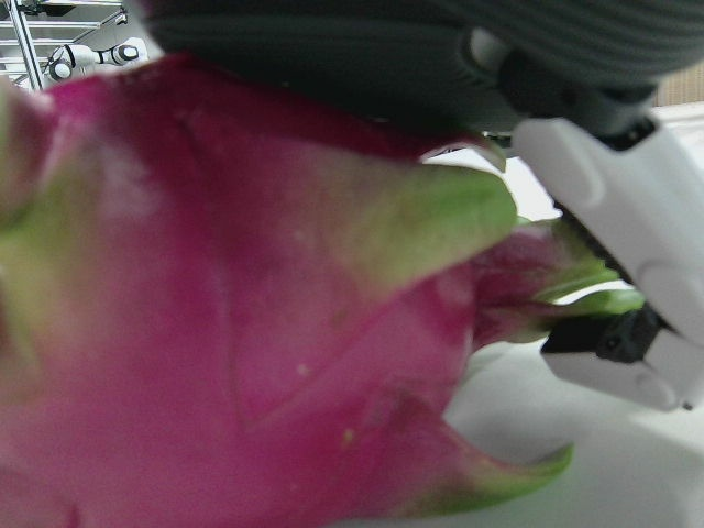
Input: From where this photo was taken, how far away is the spot at (391, 289)?
Output: around 9.3 centimeters
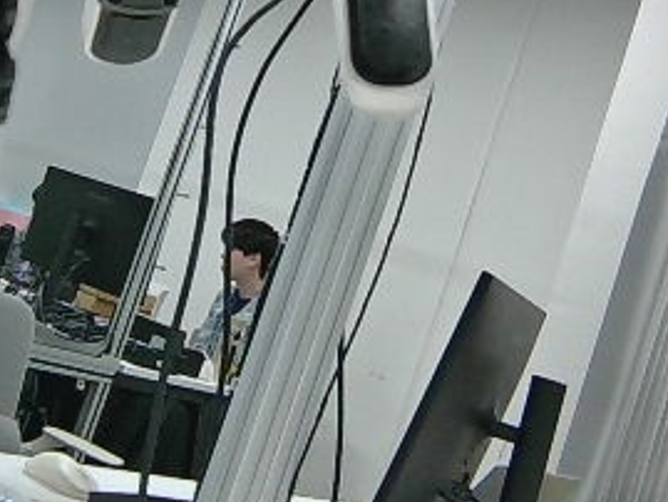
Input: From where this photo was taken, how far away is the spot at (346, 11)?
Output: around 21.3 centimeters
